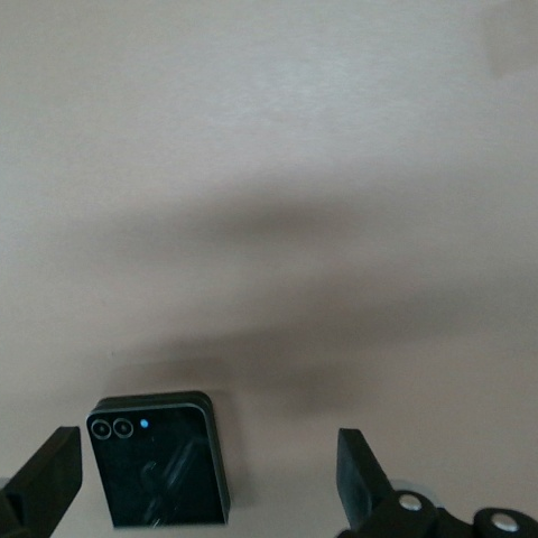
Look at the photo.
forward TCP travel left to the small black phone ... 8 cm.
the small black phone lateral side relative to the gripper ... Left.
